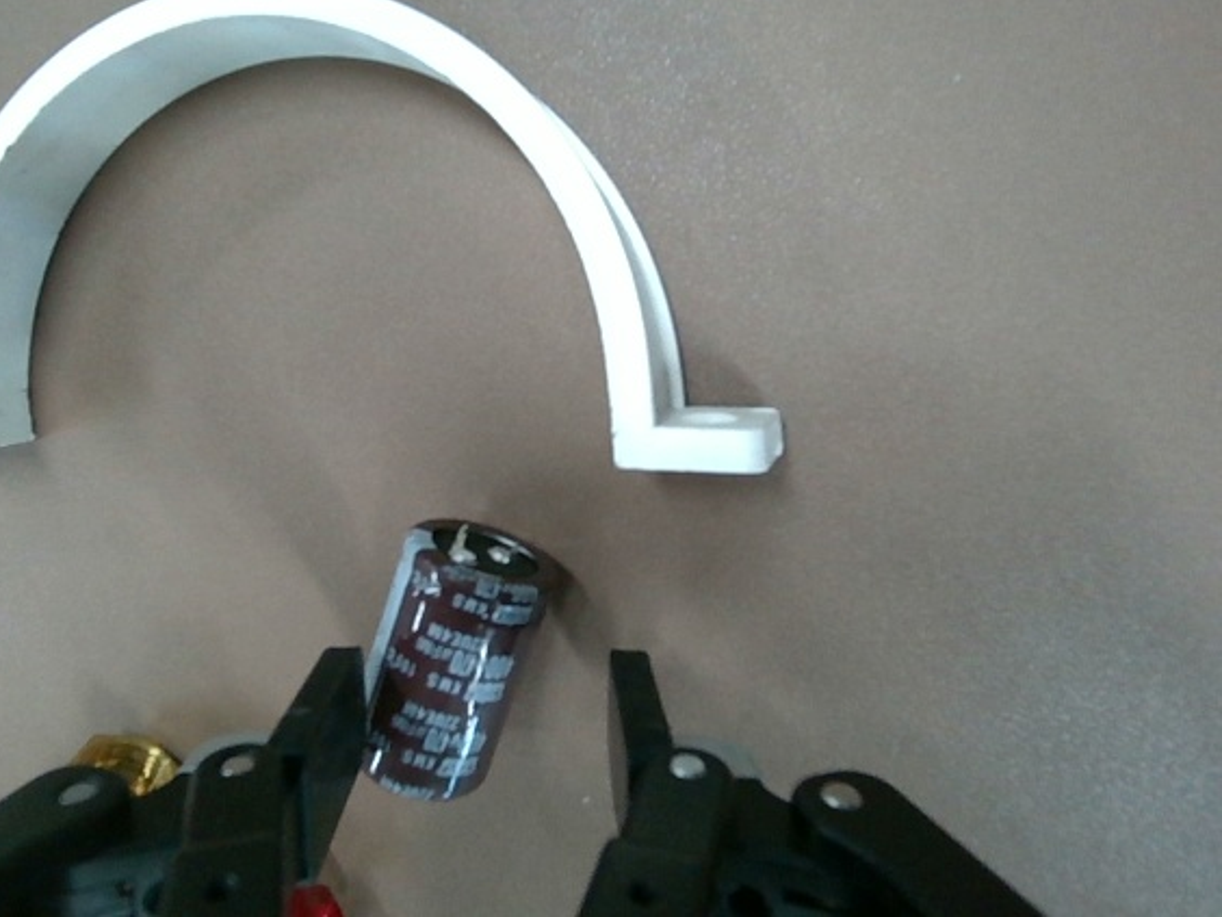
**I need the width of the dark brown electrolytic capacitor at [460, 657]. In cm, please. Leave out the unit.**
2.7

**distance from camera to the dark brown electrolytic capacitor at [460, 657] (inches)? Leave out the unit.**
5.9

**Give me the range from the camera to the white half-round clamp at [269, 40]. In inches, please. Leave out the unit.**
6.5

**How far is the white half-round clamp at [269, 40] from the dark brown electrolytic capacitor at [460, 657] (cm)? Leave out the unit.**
12.4

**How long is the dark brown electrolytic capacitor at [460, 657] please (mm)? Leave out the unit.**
51

